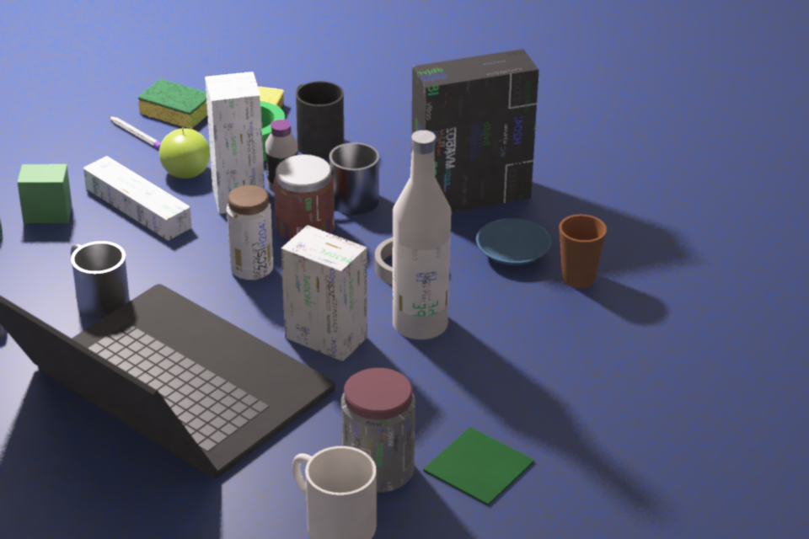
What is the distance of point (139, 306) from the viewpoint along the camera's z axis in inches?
96.95

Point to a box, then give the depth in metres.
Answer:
(324, 292), 2.337 metres

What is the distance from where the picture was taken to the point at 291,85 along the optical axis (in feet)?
9.703

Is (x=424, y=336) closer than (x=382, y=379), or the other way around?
(x=382, y=379)

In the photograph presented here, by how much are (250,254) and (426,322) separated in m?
0.274

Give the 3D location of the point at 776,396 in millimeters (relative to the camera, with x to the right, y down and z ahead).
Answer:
(486, 166, 2341)

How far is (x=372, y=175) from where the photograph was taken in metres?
2.634

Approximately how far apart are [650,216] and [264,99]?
65.1 centimetres

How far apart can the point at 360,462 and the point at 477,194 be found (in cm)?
65.8

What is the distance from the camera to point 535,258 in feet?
8.336

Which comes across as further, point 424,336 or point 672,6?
point 672,6

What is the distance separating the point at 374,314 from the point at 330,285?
16.3 cm

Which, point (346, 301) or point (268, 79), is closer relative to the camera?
point (346, 301)

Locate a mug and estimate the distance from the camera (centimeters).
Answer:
(319, 118), 273.8 centimeters

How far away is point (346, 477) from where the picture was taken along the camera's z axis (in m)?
2.148

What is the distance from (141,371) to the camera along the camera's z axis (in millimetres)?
2349

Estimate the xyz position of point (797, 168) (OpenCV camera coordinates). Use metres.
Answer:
(0.607, -0.156, 2.771)

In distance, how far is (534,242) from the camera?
259.8cm

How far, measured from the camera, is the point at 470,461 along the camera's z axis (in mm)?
2230
